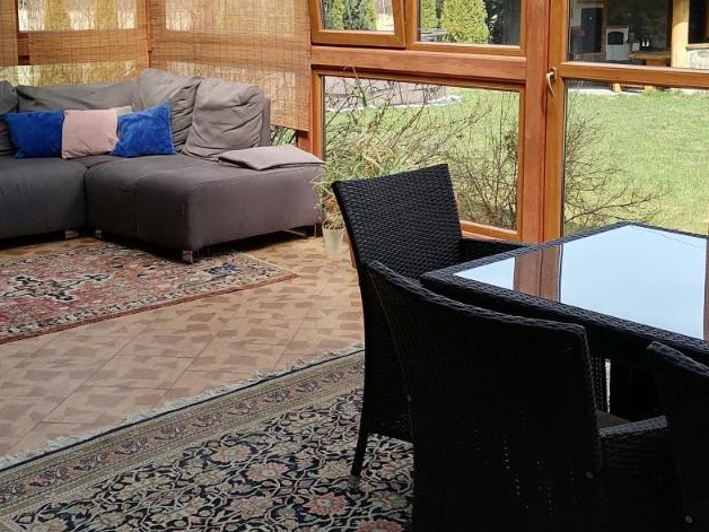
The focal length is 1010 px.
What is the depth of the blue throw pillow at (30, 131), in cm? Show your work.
Edges: (4, 119), (64, 119)
True size ~ 37.7 cm
Apparent size = 64 - 4 = 60 px
Depth = focal length * true size / apparent size = 1010 * 37.7 / 60 = 634.6 cm
